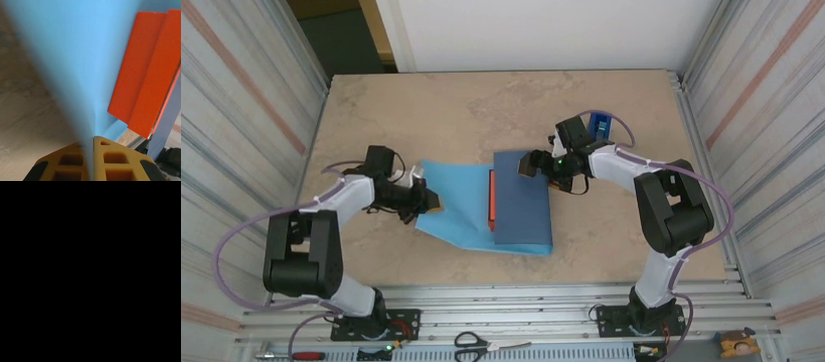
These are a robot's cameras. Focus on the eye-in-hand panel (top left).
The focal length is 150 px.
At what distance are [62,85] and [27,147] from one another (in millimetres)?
68

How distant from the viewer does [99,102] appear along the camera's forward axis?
0.656 feet

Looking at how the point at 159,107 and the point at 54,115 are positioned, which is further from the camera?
the point at 159,107

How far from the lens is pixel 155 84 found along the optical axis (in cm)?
17.1

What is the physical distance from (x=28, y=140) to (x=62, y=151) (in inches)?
3.11

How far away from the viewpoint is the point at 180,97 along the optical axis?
230mm

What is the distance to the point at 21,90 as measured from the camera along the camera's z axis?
113 mm

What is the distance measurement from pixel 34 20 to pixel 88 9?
5.2cm

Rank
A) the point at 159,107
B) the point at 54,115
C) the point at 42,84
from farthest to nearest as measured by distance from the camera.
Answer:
1. the point at 159,107
2. the point at 54,115
3. the point at 42,84

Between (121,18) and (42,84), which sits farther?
(121,18)

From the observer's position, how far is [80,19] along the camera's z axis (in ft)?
0.416

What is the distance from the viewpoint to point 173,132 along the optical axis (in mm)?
777

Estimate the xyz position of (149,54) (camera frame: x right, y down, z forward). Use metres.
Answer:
(0.071, -0.044, 0.174)

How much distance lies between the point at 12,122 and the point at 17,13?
8.0cm

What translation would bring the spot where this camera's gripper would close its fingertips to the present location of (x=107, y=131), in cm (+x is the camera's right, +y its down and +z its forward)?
(2.9, 3.7, 16.2)

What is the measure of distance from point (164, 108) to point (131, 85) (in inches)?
1.98

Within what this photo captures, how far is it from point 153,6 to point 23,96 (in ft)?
0.681

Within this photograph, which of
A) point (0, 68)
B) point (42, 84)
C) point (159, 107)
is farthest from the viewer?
point (159, 107)

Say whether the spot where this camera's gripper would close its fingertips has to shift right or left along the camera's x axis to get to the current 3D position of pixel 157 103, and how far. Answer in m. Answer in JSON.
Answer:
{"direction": "right", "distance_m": 0.077}

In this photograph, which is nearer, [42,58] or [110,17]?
[42,58]

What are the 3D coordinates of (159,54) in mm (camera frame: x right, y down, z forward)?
(78, -41, 166)

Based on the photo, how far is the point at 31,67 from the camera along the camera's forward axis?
11.2cm

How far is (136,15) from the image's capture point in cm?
18.3

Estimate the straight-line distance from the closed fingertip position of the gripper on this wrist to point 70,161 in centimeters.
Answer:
2.4

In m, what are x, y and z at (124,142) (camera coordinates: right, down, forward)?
(0.082, 0.126, 0.354)

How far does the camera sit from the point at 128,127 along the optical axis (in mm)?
199

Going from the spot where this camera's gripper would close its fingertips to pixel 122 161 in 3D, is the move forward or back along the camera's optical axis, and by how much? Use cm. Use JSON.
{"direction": "back", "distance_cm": 2.3}
